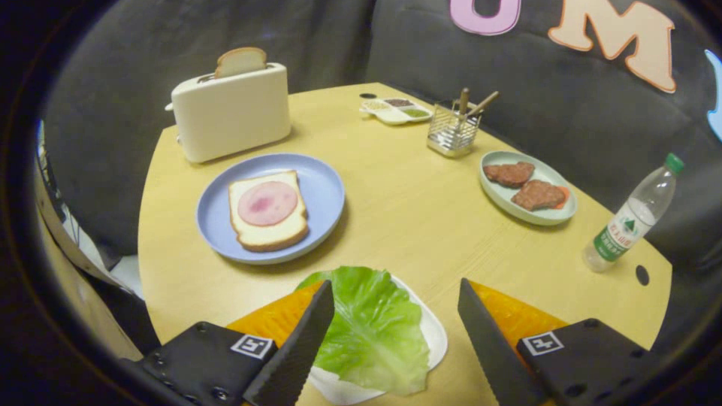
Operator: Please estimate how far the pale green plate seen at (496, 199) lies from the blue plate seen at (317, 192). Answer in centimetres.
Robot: 26.9 centimetres
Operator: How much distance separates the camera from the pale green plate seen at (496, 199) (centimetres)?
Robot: 33.4 centimetres
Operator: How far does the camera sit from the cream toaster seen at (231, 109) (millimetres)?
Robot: 347 millimetres
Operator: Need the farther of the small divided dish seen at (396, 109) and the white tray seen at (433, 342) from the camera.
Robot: The small divided dish
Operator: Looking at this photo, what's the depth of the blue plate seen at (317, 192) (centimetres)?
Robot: 34.6 centimetres
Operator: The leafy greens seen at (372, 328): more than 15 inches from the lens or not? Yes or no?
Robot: No
